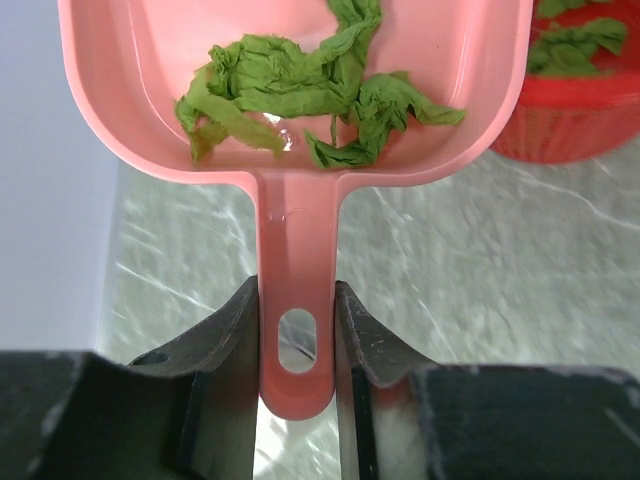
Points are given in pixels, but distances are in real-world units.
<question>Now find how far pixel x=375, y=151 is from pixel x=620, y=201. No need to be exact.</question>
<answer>30 cm</answer>
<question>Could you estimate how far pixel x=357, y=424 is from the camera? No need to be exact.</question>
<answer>6 cm</answer>
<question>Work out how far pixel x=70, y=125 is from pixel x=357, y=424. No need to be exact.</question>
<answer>62 cm</answer>
